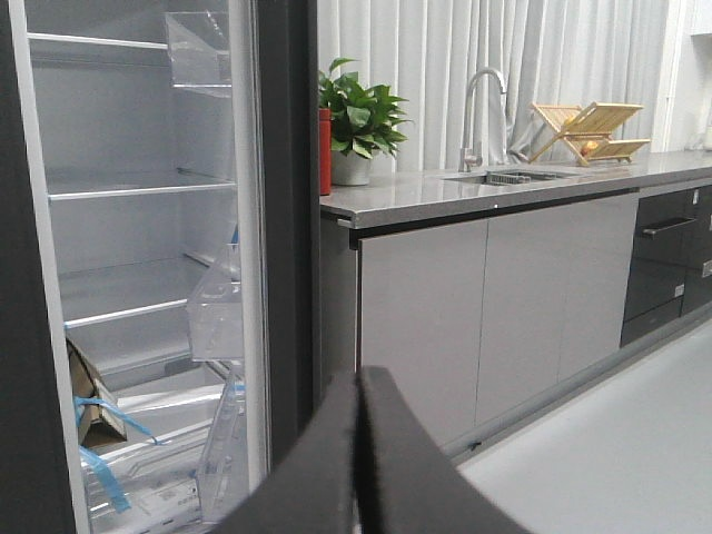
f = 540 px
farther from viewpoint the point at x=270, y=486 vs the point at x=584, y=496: the point at x=584, y=496
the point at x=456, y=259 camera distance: 1.52 m
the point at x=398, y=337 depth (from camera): 1.41 m
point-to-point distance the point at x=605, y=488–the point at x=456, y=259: 0.84 m
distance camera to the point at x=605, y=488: 1.65 m
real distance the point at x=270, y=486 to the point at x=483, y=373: 1.71 m
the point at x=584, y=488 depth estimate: 1.65 m
